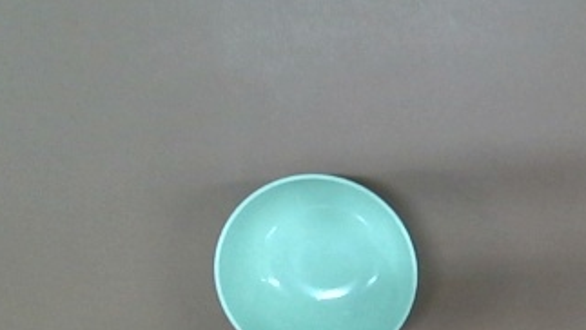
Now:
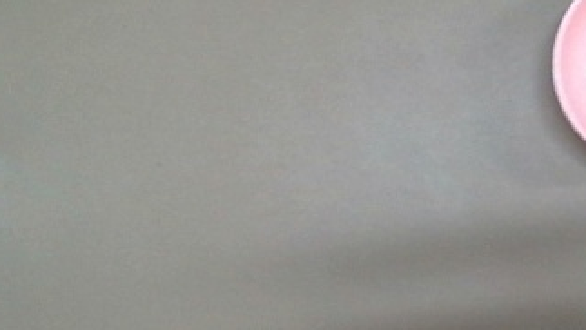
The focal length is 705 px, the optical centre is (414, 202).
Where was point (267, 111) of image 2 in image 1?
out of view
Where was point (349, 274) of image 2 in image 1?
[172, 12]
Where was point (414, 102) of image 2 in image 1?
out of view
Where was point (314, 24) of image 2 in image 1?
out of view
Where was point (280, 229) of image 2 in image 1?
out of view
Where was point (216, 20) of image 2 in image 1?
out of view
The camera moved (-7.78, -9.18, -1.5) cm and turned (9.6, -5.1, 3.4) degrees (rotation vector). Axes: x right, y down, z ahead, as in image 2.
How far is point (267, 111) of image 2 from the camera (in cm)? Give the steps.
In image 1: out of view, so can't triangulate
Depth by eye ≈ 52.2 cm
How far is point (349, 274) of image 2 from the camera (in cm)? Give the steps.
In image 1: (172, 12)
Lens distortion: small
Corrected for the turn = (172, 12) rotated by (-9.6, 5.1, -3.4) degrees = (239, 150)
Parallax in y = 150 − 274 = -124 px
Pixels from centre = 150 − 202 = -52 px
Depth = (focal length × move down − pixels from centre × move ahead) ÷ parallax = (705 × (-9.18) − (-52) × (-1.5)) ÷ (-124) = (-6471.9 − 78) ÷ (-124) = -6549.9 ÷ (-124) = 52.8 cm
